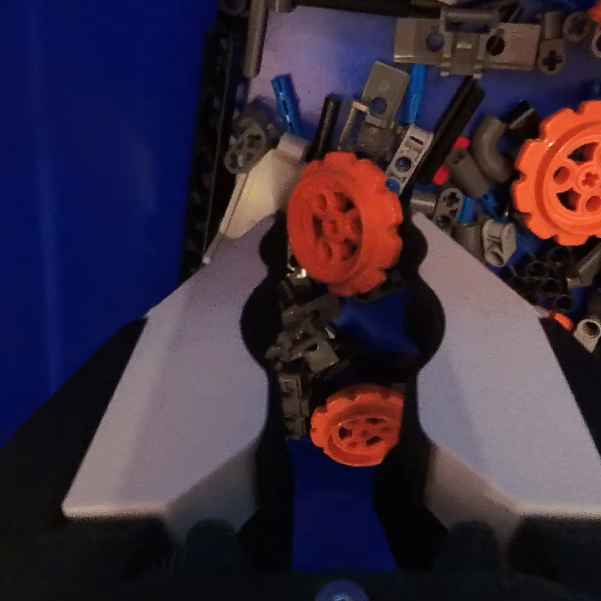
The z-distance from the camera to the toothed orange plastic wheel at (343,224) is 134 mm.
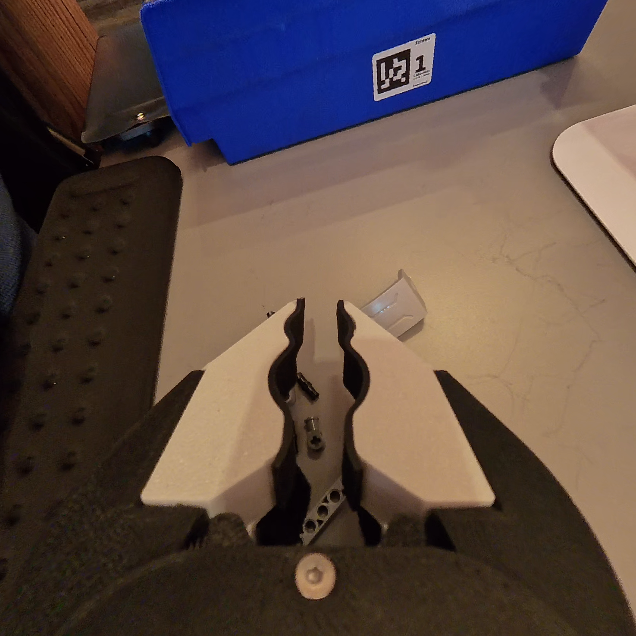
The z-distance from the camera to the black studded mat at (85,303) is 210 mm.
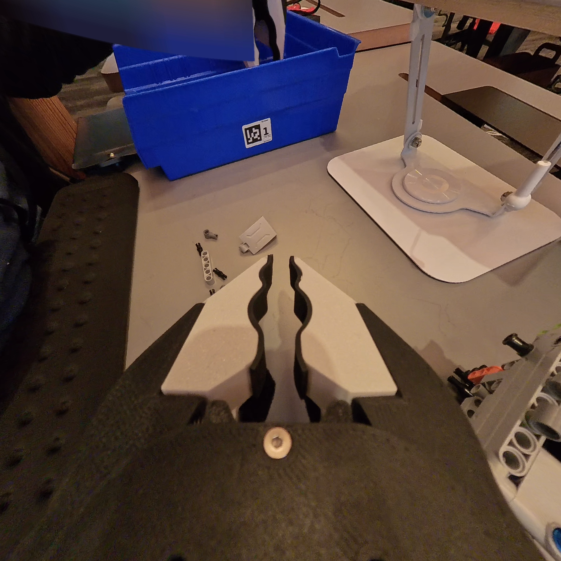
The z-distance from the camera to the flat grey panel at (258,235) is 243 mm.
